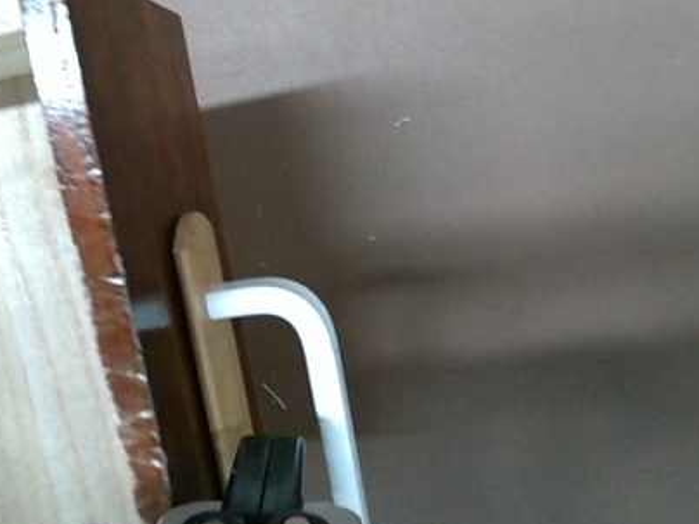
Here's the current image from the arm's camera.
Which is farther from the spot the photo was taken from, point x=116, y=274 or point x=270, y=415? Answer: point x=270, y=415
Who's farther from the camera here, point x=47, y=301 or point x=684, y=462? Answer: point x=684, y=462
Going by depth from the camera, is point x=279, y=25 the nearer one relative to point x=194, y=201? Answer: no
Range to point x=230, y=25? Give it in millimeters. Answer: around 305 millimeters
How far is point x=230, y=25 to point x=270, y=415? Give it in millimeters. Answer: around 194 millimeters
